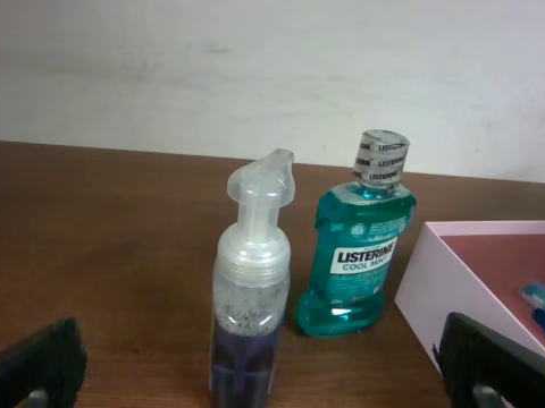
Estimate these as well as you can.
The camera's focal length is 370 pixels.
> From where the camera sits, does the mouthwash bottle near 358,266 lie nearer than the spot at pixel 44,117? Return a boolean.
True
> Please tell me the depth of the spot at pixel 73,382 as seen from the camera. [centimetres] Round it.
Roughly 9 cm.
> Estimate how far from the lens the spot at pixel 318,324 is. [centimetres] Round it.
Roughly 30 cm.
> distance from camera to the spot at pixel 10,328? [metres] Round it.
Roughly 0.29 m.
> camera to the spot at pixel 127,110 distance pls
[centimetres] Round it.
Roughly 57 cm.
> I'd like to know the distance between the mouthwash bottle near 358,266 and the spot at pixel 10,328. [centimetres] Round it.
Roughly 28 cm.
